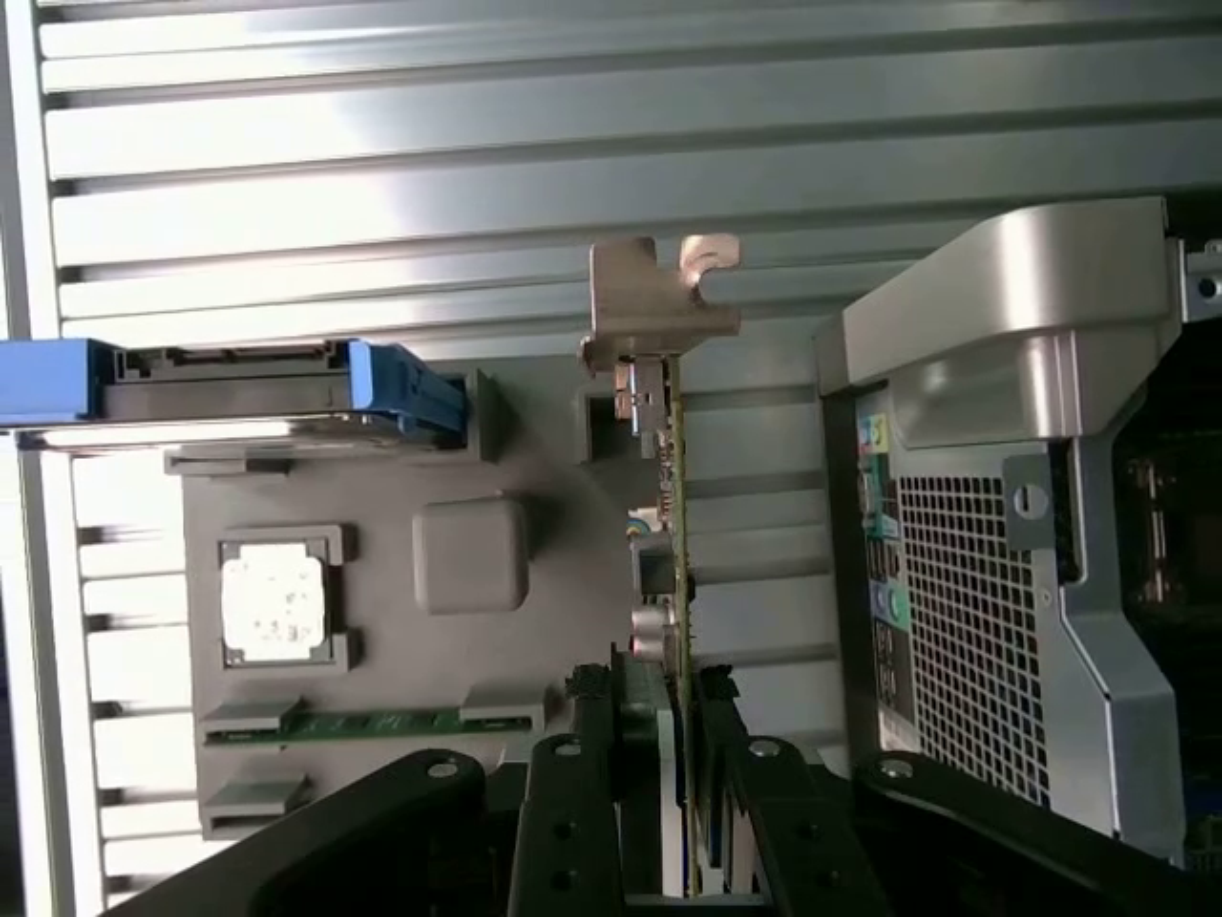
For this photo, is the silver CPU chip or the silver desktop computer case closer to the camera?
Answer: the silver desktop computer case
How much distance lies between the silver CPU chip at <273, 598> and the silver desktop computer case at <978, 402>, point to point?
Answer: 0.281 metres
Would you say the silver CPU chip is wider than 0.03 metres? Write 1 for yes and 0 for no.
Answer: 1
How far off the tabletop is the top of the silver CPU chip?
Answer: 0.023 metres
